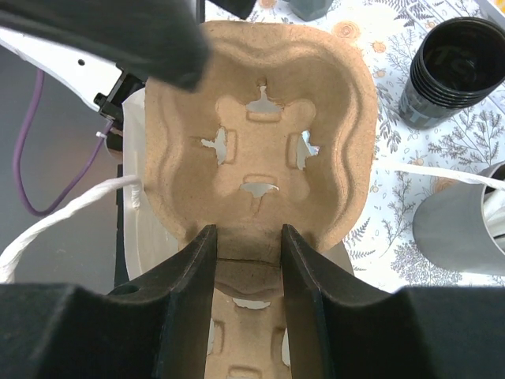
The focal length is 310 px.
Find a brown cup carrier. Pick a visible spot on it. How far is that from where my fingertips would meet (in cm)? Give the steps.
Where the fingertips would meet: pixel (249, 232), depth ≈ 14.9 cm
Brown cup carrier: pixel (314, 78), depth ≈ 14.9 cm
Forward = object depth - fingertip depth = 14.9 - 14.9 = 0.0 cm
Right of the fingertips ≈ 3.1 cm
Down from the fingertips ≈ -7.4 cm
Total distance = √(forward² + right² + down²) = √(0.0² + 3.1² + (-7.4)²) = 8.0 cm
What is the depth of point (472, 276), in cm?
38.4
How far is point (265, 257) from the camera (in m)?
0.145
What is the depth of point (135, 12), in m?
0.066
